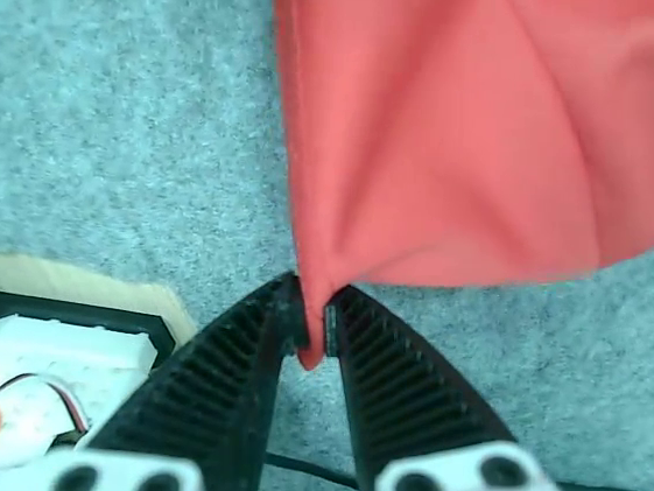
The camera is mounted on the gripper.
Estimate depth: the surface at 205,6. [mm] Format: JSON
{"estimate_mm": 147}

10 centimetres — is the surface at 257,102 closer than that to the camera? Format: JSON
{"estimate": false}

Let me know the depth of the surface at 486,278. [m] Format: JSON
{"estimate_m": 0.177}

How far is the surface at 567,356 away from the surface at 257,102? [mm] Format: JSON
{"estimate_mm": 146}

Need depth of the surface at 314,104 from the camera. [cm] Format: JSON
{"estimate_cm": 14.5}

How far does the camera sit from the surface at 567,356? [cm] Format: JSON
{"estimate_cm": 20.1}

